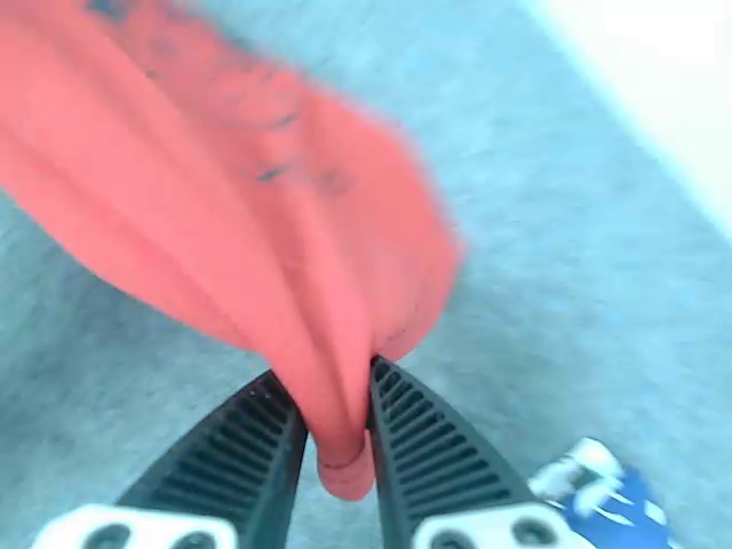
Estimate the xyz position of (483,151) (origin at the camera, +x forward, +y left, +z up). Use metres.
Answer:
(0.374, -0.077, 0.090)

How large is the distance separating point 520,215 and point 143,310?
0.261 meters

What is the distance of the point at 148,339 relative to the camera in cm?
29.8

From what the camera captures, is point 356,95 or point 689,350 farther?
point 689,350

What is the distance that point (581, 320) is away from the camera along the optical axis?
0.382 m

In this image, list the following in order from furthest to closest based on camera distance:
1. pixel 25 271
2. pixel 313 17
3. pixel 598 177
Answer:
pixel 598 177
pixel 313 17
pixel 25 271

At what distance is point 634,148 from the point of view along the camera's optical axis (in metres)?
0.413

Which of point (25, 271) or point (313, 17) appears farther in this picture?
point (313, 17)

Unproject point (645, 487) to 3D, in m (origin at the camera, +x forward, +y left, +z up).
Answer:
(0.351, -0.182, -0.144)

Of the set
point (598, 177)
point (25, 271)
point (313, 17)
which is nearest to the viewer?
point (25, 271)

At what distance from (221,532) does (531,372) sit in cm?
32.4

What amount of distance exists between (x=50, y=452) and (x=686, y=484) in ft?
1.420

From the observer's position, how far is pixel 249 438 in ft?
0.318

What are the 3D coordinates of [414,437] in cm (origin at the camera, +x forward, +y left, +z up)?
(9.9, -0.7, -3.1)

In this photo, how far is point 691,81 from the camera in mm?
386

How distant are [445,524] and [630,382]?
365 millimetres

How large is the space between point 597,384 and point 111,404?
0.323 m

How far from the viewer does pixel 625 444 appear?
382 mm

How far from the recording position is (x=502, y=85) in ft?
1.258

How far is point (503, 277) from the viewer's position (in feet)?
1.210

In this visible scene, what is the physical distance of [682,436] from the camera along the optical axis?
15.64 inches

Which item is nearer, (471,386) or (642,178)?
(471,386)
